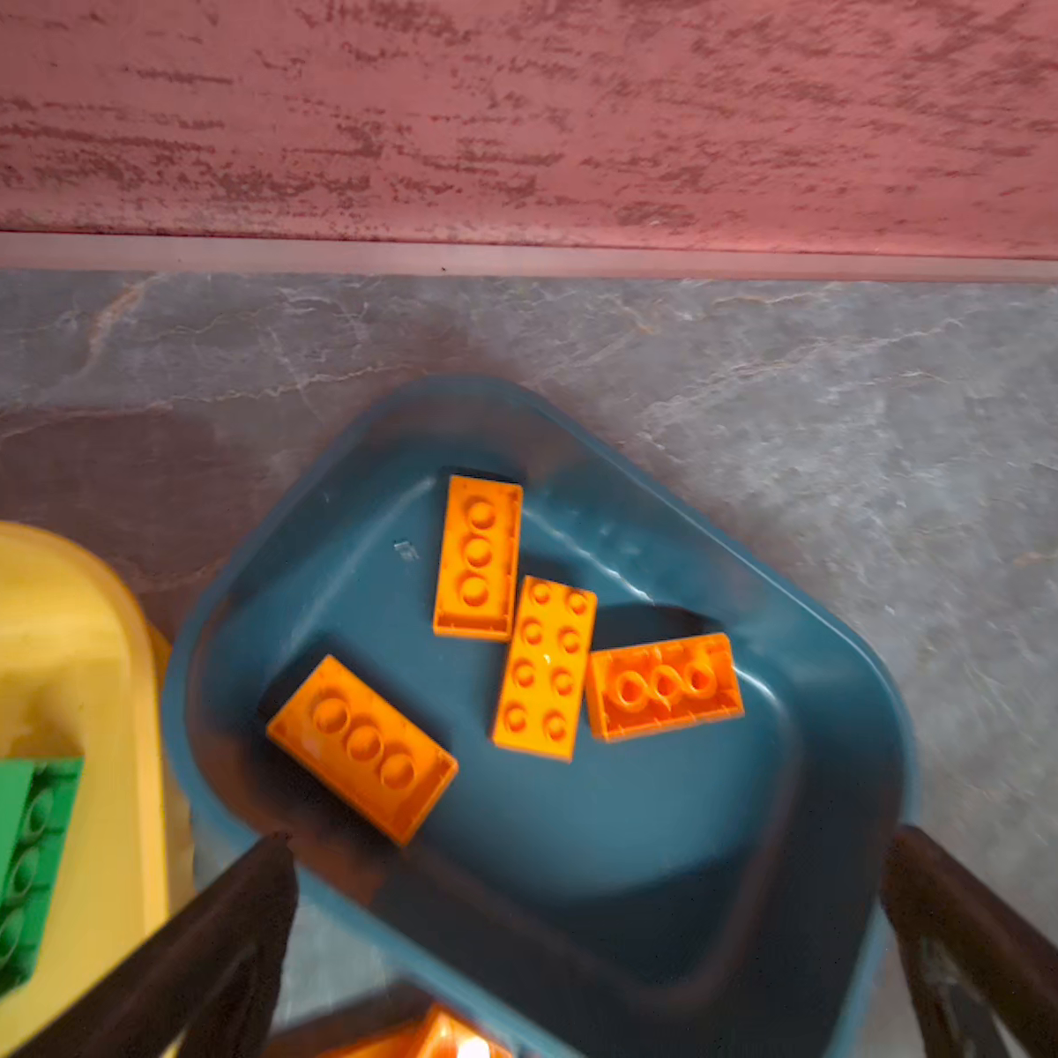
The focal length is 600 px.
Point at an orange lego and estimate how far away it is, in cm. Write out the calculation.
Pixel: (341, 729)
Endpoints: (295, 692), (432, 806)
Size in pixels = √((432 - 295)² + (806 - 692)²) = 178 px
True size ≈ 6.5 cm
Distance from the camera = focal length · true size / size in pixels = 600 · 6.5 / 178 = 21.9 cm
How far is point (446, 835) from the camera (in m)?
0.231
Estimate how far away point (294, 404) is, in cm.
26.7
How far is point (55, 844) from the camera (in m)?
0.197
